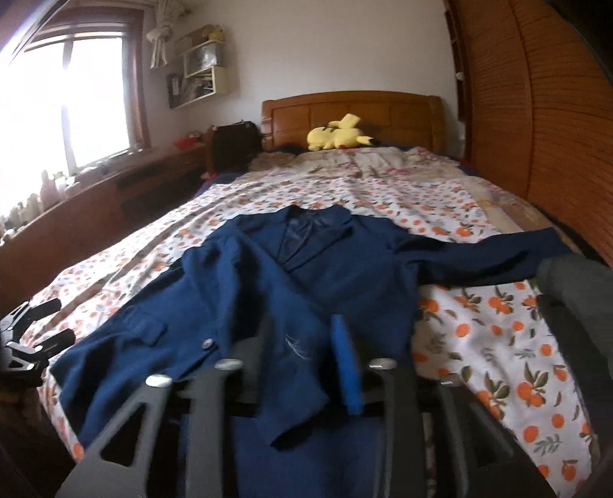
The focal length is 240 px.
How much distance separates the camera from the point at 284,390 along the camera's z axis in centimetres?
19.5

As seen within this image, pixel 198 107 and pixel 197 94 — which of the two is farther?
pixel 198 107

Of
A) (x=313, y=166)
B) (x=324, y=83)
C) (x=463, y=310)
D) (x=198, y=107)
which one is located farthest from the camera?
(x=198, y=107)

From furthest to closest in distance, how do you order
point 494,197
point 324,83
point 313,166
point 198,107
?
point 198,107 > point 324,83 > point 313,166 > point 494,197

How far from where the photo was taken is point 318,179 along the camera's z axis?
1.009m

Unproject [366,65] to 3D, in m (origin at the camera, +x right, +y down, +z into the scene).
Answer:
(0.483, -1.570, 1.368)

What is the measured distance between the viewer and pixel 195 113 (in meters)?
1.874

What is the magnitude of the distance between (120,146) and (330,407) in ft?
7.314

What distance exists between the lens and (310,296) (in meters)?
0.339

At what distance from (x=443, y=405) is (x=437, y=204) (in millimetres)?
729

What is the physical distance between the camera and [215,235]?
0.533m

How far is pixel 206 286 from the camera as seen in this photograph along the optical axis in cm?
38.0

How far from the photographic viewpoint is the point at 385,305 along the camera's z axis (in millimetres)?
297

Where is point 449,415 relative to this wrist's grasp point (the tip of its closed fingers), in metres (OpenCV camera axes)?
(0.040, 0.008, -0.082)

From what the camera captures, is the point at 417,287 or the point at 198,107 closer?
the point at 417,287

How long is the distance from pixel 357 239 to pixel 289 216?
21.6 cm

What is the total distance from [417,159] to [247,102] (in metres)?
1.547

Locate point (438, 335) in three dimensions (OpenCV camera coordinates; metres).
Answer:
(0.172, 0.097, 0.260)

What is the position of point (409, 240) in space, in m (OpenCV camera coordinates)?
(0.185, -0.036, 0.395)

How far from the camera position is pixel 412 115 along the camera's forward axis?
143.2cm

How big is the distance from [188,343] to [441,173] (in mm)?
1270

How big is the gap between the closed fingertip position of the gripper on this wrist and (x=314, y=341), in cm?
12.3

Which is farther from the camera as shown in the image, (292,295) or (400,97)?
(400,97)

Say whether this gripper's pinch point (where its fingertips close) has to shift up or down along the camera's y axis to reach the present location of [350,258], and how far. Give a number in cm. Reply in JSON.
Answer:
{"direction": "up", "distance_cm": 4.1}

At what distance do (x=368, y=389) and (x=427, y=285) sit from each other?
32.0 cm

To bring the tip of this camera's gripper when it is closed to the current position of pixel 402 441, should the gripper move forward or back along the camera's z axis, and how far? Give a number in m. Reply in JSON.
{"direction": "back", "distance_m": 0.089}

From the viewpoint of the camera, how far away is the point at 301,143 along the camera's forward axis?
171.9 centimetres
